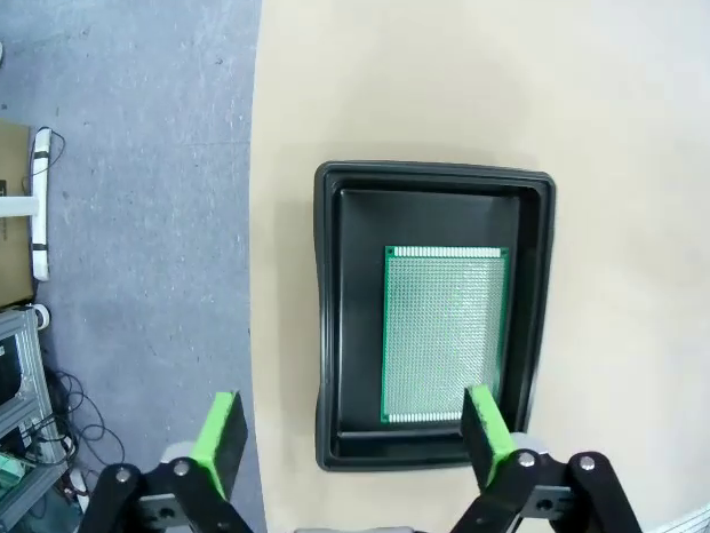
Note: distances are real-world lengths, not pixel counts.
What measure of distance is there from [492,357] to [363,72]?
202 mm

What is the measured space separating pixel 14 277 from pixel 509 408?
142.8cm

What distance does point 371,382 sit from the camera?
261 millimetres

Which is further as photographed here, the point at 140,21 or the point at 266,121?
the point at 140,21

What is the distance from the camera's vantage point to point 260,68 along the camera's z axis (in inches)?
9.09

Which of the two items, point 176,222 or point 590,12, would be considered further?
point 176,222

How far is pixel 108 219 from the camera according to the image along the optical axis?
3.610 feet

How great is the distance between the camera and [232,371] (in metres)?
1.18

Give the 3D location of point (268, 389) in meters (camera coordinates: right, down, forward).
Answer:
(-0.057, 0.081, 0.260)

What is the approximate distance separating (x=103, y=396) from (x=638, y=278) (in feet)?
4.85

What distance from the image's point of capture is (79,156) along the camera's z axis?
3.497 ft

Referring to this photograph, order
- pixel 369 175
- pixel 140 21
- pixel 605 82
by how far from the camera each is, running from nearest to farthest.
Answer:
1. pixel 369 175
2. pixel 605 82
3. pixel 140 21

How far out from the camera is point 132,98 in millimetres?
1051

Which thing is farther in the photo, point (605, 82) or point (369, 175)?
point (605, 82)

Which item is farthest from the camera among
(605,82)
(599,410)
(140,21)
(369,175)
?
(140,21)

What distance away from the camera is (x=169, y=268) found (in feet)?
3.71

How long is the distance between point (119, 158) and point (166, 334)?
1.824ft

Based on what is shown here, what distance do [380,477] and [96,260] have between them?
119.2cm

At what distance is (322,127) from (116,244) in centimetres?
112.6

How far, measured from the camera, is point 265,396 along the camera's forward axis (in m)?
0.26

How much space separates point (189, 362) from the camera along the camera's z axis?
1.17 meters

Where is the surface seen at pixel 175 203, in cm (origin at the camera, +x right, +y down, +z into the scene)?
(-51.7, -18.4, 110.5)

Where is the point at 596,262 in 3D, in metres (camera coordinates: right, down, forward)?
(0.171, -0.003, 0.259)
